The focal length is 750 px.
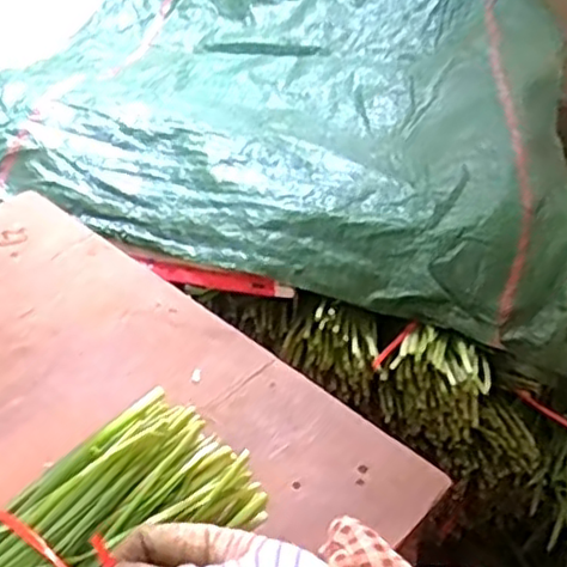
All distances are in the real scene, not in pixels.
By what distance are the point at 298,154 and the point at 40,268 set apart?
35.4 cm

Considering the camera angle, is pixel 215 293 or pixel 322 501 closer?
pixel 322 501

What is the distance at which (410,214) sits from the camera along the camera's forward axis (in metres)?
0.807

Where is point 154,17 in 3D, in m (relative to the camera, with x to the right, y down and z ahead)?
(-0.220, -0.451, 1.296)

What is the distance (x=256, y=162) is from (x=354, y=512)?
1.482 feet

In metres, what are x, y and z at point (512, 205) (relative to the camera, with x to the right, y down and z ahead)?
(0.251, -0.085, 0.850)

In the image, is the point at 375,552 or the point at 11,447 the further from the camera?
the point at 11,447

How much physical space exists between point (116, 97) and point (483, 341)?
50.2 cm

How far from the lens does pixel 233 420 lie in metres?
0.539

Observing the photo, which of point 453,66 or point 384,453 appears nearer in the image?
point 384,453

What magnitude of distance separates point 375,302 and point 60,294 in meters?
0.328

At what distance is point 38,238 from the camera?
674 mm

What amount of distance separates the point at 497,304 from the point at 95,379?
47.2 cm

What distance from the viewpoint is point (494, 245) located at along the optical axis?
2.696ft

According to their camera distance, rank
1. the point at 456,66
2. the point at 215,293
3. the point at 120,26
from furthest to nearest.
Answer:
the point at 120,26, the point at 456,66, the point at 215,293

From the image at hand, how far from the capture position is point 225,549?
0.319 metres

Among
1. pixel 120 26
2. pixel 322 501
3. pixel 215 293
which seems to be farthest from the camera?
pixel 120 26

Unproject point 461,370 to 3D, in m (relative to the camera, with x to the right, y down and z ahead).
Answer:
(0.179, 0.089, 0.770)

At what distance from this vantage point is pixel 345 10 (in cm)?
125.1

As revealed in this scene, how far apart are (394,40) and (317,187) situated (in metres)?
0.483

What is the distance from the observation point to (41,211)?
70.6 centimetres

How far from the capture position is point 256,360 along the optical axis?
0.583 meters

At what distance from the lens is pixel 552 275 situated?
83.6 cm
